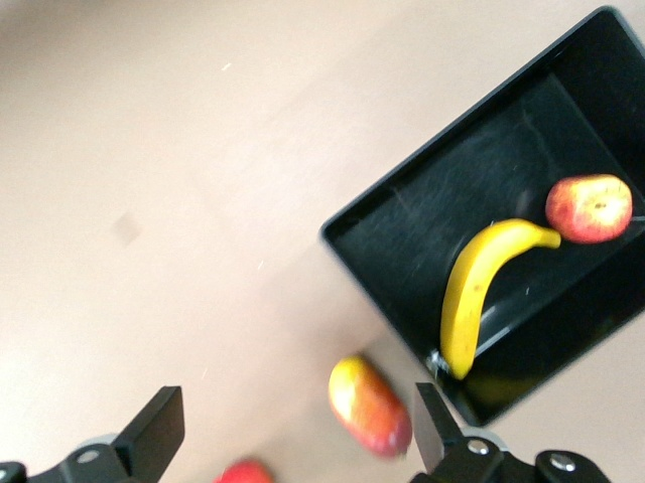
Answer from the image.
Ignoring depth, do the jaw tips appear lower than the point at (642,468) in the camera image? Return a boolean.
False.
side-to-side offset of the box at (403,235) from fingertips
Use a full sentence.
The left/right displacement of the box relative to the tool tip is 9.9 cm to the right.
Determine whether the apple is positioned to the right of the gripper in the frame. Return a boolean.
true
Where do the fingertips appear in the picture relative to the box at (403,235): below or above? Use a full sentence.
In the picture, the fingertips are below the box at (403,235).
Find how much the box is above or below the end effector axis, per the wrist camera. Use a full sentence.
In the eye-in-hand camera, the up/down gap between the gripper's aim and the box is 4.9 cm up.
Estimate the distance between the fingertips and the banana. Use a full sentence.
The gap between the jaw tips and the banana is about 29.7 cm.
